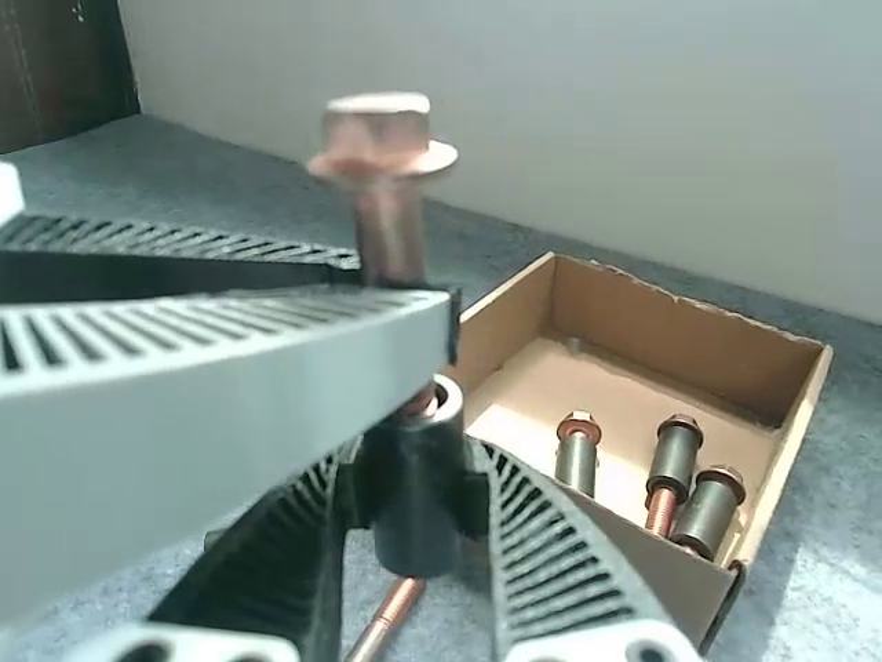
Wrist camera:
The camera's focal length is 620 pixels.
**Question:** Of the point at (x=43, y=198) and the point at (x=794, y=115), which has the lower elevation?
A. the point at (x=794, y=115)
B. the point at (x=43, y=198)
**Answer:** B

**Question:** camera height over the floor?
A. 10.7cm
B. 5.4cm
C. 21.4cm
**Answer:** C

